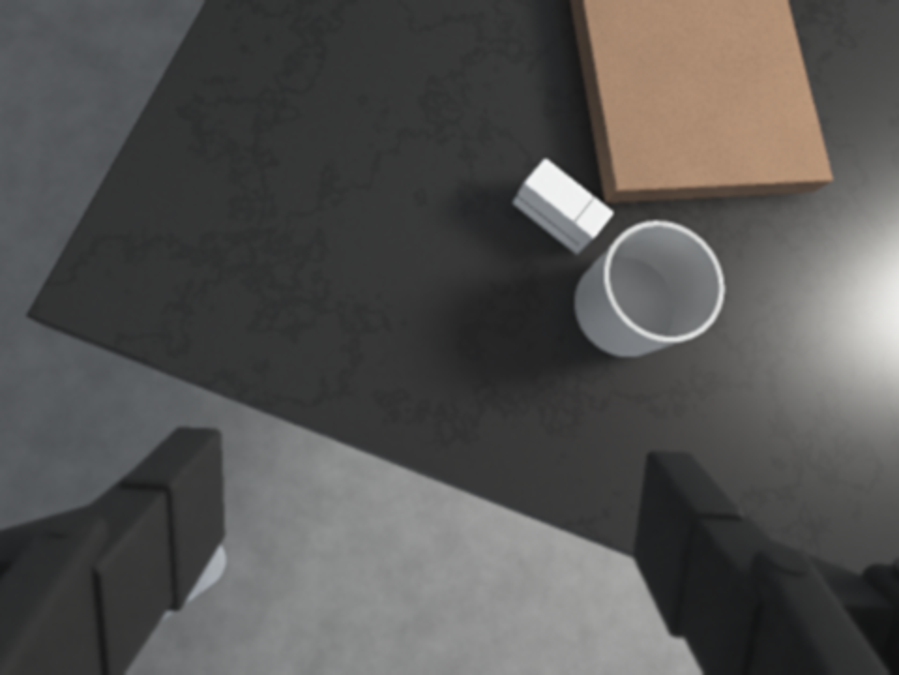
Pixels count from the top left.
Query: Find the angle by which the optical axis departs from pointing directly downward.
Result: ~15 degrees
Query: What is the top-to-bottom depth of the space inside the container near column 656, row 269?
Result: ~0.053 m
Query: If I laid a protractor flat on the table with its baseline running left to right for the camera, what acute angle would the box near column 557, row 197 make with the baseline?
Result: ~38 degrees
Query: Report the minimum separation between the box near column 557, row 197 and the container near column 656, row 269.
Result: ~0.012 m
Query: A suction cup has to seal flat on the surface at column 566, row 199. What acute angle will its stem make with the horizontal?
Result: ~89 degrees
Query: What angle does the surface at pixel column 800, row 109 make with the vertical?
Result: ~90 degrees
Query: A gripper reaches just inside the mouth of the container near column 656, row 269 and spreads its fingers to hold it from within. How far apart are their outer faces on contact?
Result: ~0.071 m
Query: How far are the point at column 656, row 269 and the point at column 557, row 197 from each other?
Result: ~0.089 m
